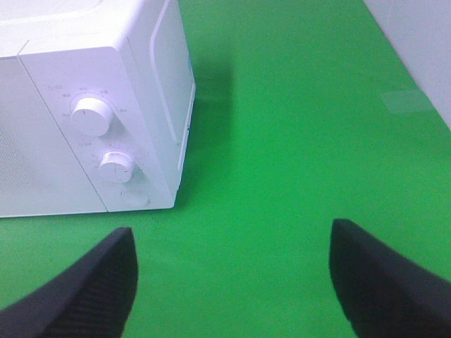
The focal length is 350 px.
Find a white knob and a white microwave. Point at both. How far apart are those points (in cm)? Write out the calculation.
White knob: pixel (91, 117), depth ≈ 34.2 cm
White microwave: pixel (97, 87), depth ≈ 33.7 cm
Difference across the image ≈ 2.9 cm
Depth difference = 34.2 − 33.7 = 0.5 cm
Distance = √(difference across the image² + depth difference²) = √(2.9² + 0.5²) = 2.9 cm
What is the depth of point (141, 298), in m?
0.399
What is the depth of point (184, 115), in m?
0.550
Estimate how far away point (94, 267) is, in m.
0.089
